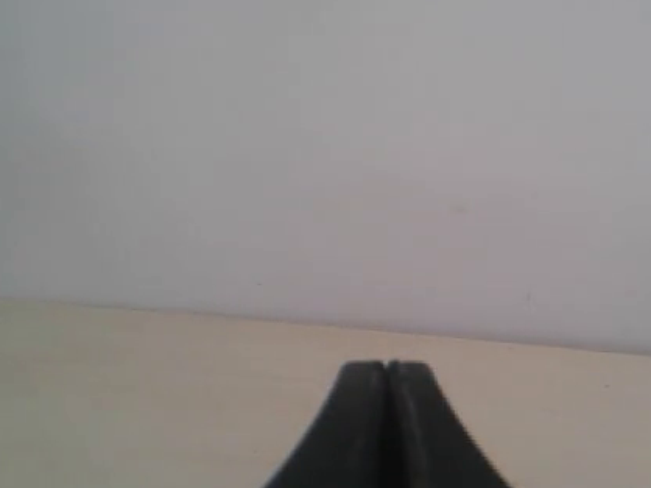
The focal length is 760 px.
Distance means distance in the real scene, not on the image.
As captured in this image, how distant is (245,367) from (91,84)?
259mm

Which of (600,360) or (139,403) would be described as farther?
(600,360)

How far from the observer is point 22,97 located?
2.093ft

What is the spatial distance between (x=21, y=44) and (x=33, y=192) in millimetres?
124

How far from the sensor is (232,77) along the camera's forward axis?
2.059ft

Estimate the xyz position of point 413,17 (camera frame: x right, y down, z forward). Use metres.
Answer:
(0.070, -0.181, 0.604)

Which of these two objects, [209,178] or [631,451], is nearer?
[631,451]

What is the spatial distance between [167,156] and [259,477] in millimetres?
285

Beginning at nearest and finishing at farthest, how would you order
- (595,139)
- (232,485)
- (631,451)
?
(232,485)
(631,451)
(595,139)

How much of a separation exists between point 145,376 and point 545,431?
31.1cm

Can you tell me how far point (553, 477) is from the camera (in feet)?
1.74

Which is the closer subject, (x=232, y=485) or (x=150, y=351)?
(x=232, y=485)

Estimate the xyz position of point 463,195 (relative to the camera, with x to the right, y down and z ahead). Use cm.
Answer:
(12.2, -4.3, 66.9)

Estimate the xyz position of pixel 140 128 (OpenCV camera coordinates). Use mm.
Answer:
(-152, -96, 647)

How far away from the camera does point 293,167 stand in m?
0.66

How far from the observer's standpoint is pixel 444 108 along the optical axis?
2.085 feet

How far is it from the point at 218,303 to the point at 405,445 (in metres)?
0.63

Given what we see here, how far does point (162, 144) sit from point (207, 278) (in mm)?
130

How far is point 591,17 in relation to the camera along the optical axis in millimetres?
603

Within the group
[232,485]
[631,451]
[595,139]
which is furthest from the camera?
[595,139]

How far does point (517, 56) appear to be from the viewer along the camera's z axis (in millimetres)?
616

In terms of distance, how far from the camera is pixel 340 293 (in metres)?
0.71

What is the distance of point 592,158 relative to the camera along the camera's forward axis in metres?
0.65
